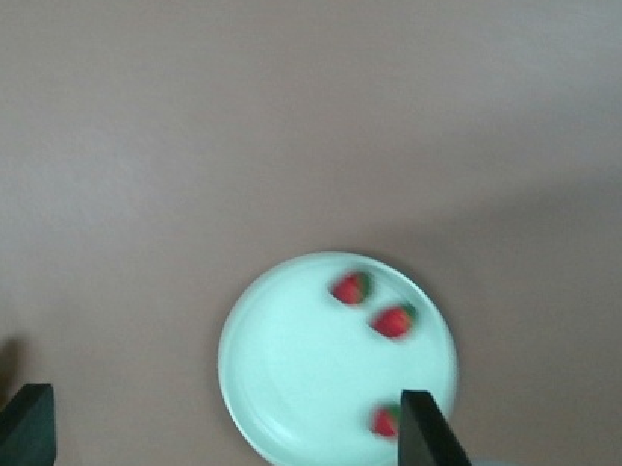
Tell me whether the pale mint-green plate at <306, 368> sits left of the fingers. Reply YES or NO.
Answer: NO
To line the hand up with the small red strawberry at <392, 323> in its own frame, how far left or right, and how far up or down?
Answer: right 12.0 centimeters / down 7.2 centimeters
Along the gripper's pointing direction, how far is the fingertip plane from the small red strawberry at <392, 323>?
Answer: 33.6 centimeters
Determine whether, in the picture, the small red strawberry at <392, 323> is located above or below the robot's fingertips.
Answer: above
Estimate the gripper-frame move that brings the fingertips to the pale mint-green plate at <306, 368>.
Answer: right 4.7 centimeters / down 11.8 centimeters / forward 35.1 centimeters
